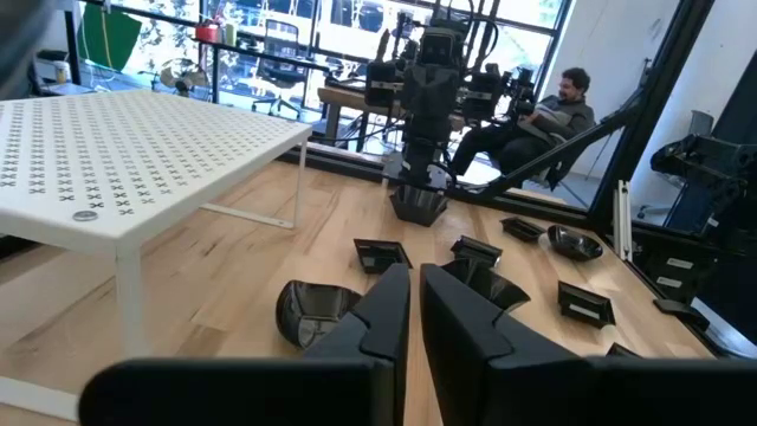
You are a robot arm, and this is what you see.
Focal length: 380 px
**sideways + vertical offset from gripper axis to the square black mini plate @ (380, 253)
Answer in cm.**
It's 1.2 cm to the left and 14.6 cm down in the gripper's frame.

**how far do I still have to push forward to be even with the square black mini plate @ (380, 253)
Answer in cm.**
Close to 32.7 cm.

